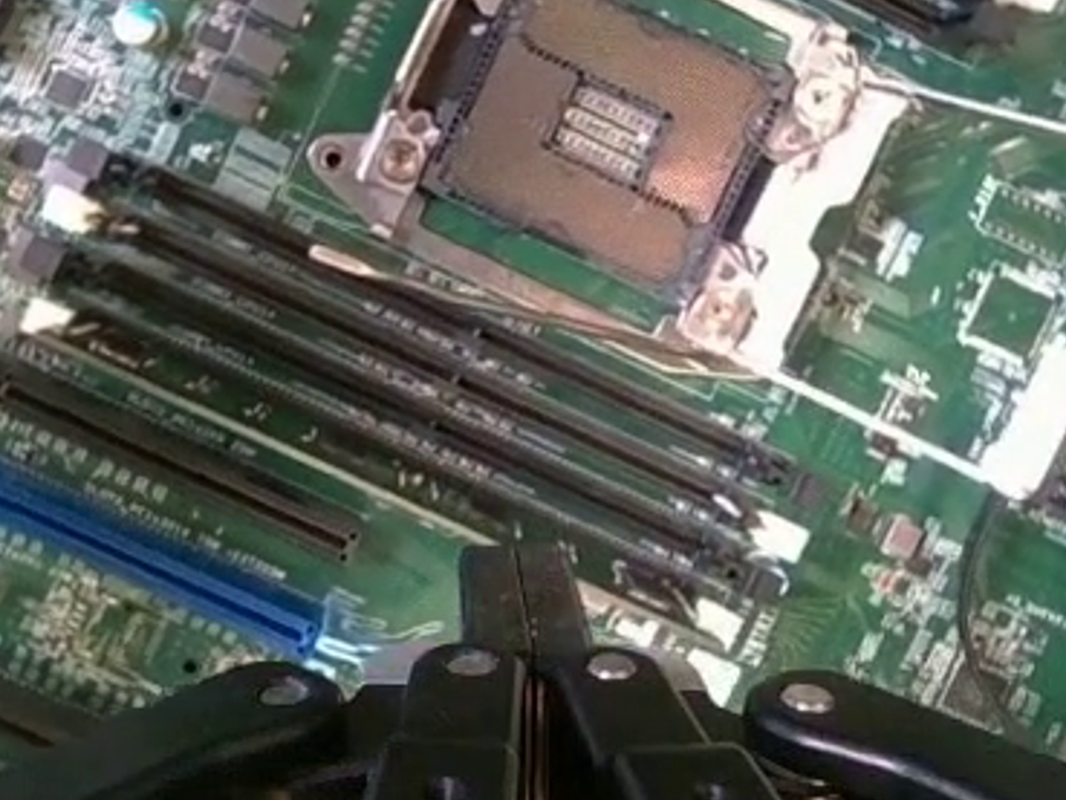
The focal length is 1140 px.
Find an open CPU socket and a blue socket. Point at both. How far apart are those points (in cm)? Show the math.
Open CPU socket: at (587, 119), depth ≈ 22.5 cm
Blue socket: at (102, 527), depth ≈ 21.9 cm
Difference across the image ≈ 12.3 cm
Depth difference = 22.5 - 21.9 = 0.6 cm
Straight-line distance = √(difference across the image² + depth difference²) = √(12.3² + 0.6²) = 12.3 cm
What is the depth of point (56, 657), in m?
0.230
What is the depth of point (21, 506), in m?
0.219
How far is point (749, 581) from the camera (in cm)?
21.6
